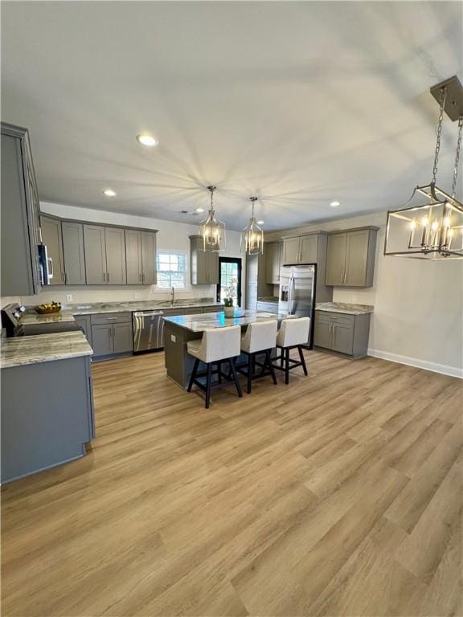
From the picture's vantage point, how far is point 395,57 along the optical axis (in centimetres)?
142

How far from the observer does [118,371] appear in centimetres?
405

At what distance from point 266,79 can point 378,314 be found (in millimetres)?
4567

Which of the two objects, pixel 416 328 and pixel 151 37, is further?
pixel 416 328

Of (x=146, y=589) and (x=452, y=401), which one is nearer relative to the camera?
(x=146, y=589)

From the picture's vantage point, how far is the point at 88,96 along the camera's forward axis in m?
1.75

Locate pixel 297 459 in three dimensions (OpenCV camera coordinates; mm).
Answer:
(564, 1297, 2160)

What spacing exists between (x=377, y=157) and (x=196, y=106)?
1.89 metres

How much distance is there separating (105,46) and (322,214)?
4.41 meters

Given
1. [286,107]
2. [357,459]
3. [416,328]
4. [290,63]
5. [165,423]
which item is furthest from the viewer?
[416,328]

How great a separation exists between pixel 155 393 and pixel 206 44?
10.9 feet

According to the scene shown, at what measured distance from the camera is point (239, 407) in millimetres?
2988

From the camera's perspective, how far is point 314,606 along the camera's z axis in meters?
1.19

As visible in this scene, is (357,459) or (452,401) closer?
(357,459)

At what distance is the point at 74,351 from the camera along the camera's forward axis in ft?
6.68

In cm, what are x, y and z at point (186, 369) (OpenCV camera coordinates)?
(-62, 84, 343)

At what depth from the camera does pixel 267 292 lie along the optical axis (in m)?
7.02

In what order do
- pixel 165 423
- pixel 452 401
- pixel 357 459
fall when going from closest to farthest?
pixel 357 459, pixel 165 423, pixel 452 401

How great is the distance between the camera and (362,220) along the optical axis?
504cm

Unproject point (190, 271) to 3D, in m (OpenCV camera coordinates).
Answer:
(-1.00, -0.88, 6.06)

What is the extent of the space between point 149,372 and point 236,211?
3.29 metres

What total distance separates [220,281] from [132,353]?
2.94 meters

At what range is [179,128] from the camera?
2105 mm
